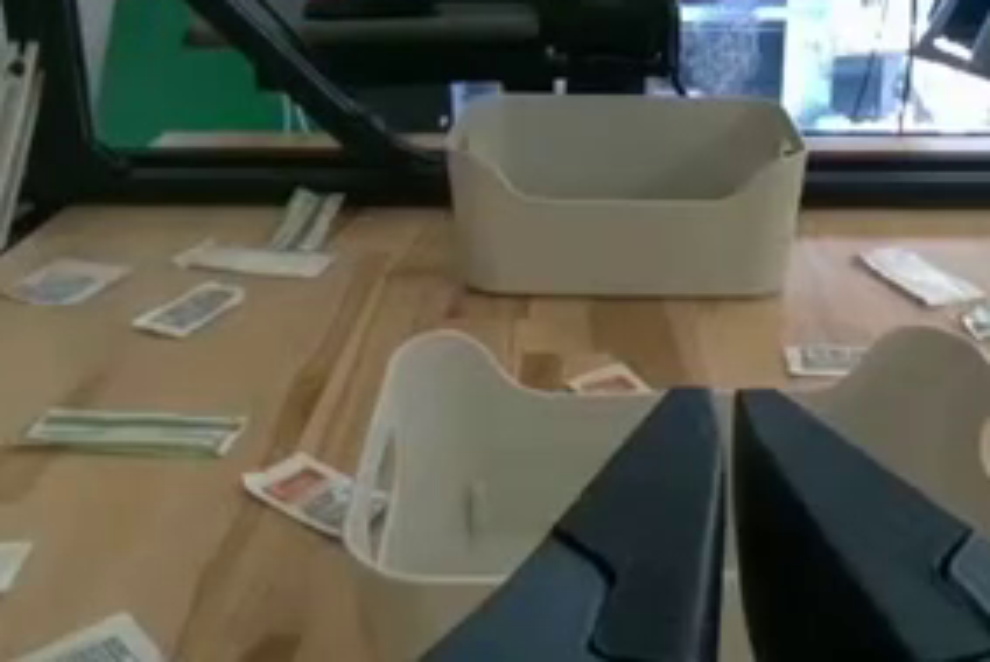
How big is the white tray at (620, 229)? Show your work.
Physical size ≈ 18.3 cm
Edges: (453, 196), (799, 196)
Apparent size = 799 - 453 = 346 px
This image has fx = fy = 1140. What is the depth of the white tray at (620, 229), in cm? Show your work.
Distance from the camera = focal length · physical size / apparent size = 1140 · 18.3 / 346 = 60.3 cm
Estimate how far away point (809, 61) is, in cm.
337.6
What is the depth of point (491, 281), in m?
0.617
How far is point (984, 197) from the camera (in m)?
0.785
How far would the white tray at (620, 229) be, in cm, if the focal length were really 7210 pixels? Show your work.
Distance from the camera = focal length · physical size / apparent size = 7210 · 18.3 / 346 = 381.3 cm
